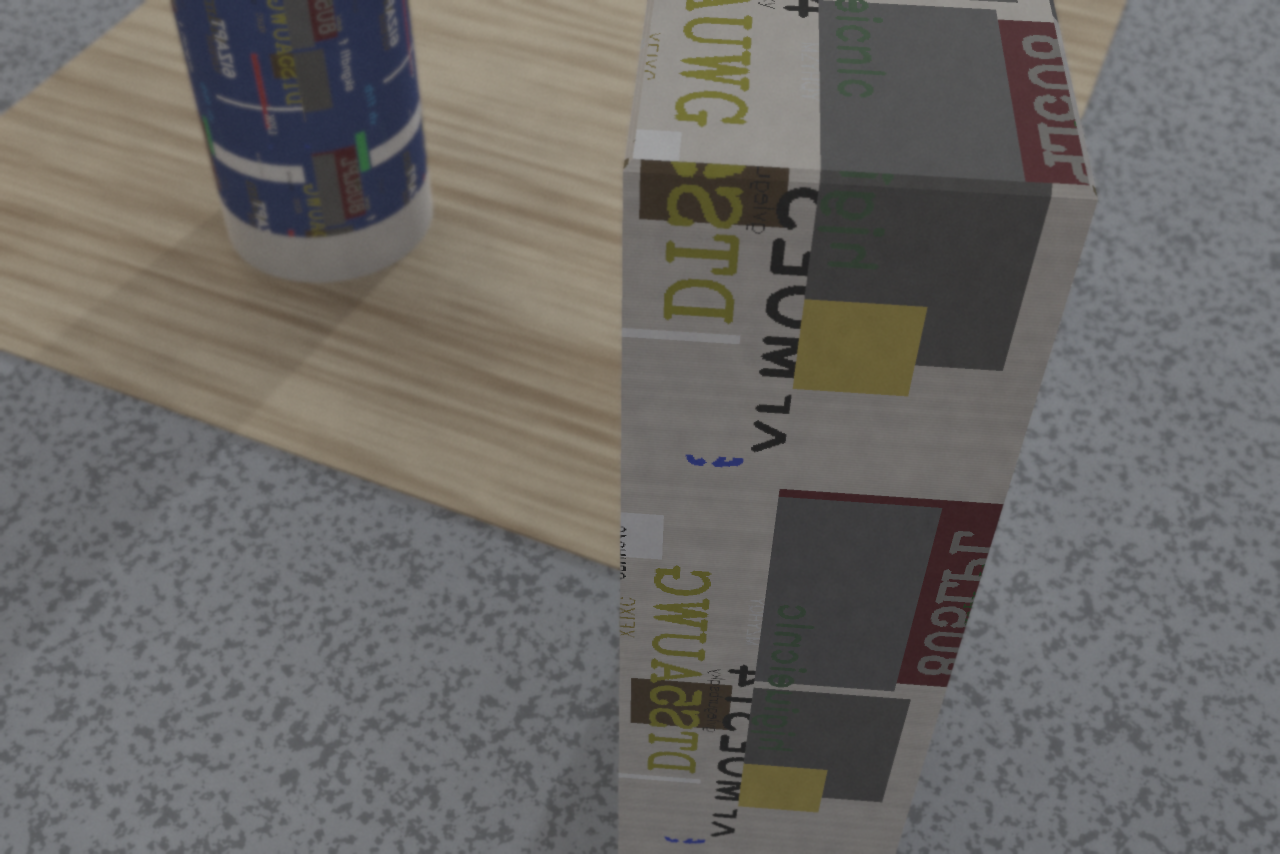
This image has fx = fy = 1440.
Tell me how far into the scene point column 835, row 149 sits, measured from the camera. Measure in cm. Leave out the unit. 12.3
Now determine: point column 331, row 569 or point column 408, row 210, which is farther from the camera? point column 408, row 210
How far apart, point to point, are point column 408, row 210 and point column 220, row 62? Measure in cm. Leave out the unit. 6.3
Work out whether point column 49, row 805 or point column 925, row 145 is the more distant one. point column 49, row 805
As seen in the photo, which lies farther from the camera: point column 1098, row 163 or point column 220, row 62? point column 1098, row 163
